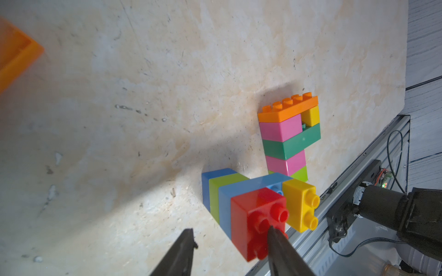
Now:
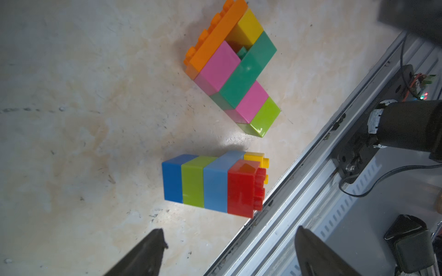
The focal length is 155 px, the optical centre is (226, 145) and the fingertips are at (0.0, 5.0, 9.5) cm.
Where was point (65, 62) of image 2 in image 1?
[183, 86]
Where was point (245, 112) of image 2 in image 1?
[290, 167]
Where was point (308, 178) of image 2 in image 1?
[309, 230]
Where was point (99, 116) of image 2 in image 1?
[188, 134]
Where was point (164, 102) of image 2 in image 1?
[235, 138]
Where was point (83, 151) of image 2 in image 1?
[163, 160]
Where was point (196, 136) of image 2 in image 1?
[247, 172]
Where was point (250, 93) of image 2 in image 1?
[298, 155]
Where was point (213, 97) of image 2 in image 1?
[268, 145]
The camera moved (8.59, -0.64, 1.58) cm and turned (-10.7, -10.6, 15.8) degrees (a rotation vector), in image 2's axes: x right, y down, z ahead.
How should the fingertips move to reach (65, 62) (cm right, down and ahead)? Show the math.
Same point in image 1: (183, 86)
Lens distortion: small
Corrected for the turn = (183, 86) rotated by (10.7, 10.6, -15.8) degrees = (191, 65)
Parallax in x = 191 - 65 = 126 px
Pixels from centre = 191 - 226 = -35 px
Depth = (focal length * move right - pixels from centre * move ahead) / parallax = (155 * 8.59 - (-35) * 1.58) / 126 = (1331.45 - (-55.3)) / 126 = 1386.75 / 126 = 11.0 cm
Right of the camera ~ -11.4 cm
Down from the camera ~ -5.6 cm
Offset = (right, down, depth) - fingertips = (-11.4, -5.6, 11.0) - (0.0, 5.0, 9.5) = (-11.4, -10.6, 1.5) cm
Between the fingers? no
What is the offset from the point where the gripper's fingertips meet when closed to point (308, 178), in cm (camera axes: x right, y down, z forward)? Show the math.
Same point in image 1: (309, 230)
Lens distortion: small
Corrected for the turn = (309, 230) rotated by (10.7, 10.6, -15.8) degrees = (361, 174)
Parallax in x = 361 - 308 = 53 px
Pixels from centre = 361 - 226 = 135 px
Depth = (focal length * move right - pixels from centre * move ahead) / parallax = (155 * 8.59 - 135 * 1.58) / 53 = (1331.45 - 213.3) / 53 = 1118.15 / 53 = 21.1 cm
Right of the camera ~ 11.2 cm
Down from the camera ~ 4.1 cm
Offset = (right, down, depth) - fingertips = (11.2, 4.1, 21.1) - (0.0, 5.0, 9.5) = (11.2, -0.9, 11.6) cm
Between the fingers? no
